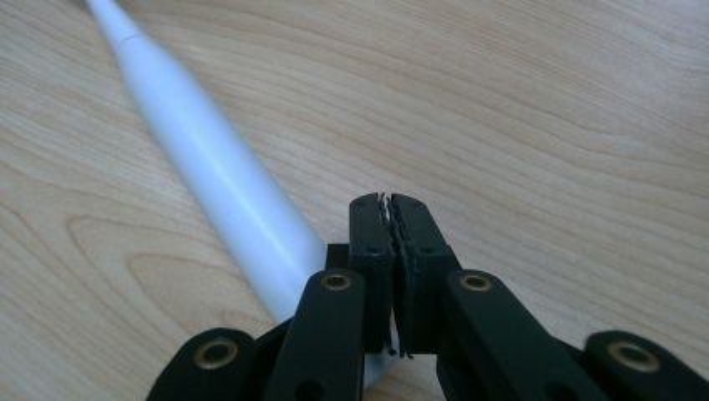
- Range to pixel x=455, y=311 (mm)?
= 65
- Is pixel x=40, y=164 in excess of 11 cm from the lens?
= Yes.
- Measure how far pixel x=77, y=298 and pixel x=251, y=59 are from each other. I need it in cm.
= 11.2
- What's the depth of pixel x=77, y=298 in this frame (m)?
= 0.119
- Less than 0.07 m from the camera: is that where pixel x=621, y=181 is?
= No.
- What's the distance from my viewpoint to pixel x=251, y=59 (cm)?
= 15.9
